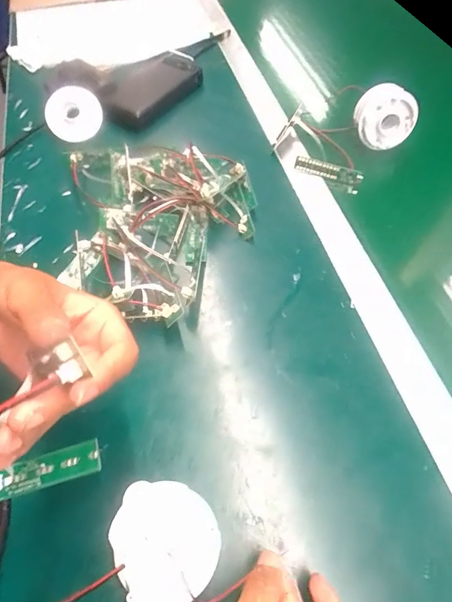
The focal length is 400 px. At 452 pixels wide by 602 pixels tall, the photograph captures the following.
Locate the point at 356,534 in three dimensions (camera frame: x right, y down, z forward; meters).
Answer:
(0.095, 0.170, 0.290)

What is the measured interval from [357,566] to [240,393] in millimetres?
149

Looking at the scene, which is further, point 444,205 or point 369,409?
point 444,205

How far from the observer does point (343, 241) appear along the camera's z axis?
0.472 m

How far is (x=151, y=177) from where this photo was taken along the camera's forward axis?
472mm

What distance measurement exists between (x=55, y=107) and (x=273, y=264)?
363mm

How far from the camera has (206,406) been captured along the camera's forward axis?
13.56 inches

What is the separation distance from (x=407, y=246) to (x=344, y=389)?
2.782 feet

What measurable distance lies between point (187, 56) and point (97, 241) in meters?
0.362

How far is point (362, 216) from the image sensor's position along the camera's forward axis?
39.96 inches

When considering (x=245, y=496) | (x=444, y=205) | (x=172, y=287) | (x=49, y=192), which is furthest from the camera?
(x=444, y=205)

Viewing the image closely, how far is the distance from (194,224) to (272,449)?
0.249m

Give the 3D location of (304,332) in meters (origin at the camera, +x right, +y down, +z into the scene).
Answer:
(0.076, 0.031, 0.381)

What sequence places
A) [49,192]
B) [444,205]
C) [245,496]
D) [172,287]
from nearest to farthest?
[245,496] < [172,287] < [49,192] < [444,205]

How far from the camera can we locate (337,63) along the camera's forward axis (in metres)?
0.599

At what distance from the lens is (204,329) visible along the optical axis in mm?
387

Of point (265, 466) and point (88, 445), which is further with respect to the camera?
point (265, 466)

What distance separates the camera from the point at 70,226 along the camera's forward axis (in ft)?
1.456

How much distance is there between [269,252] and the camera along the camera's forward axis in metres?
0.432

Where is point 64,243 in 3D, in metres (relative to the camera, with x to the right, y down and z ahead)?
(-0.176, -0.062, 0.433)

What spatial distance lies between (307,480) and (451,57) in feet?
1.715

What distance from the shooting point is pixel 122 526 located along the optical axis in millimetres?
251

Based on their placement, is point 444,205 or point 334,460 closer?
point 334,460
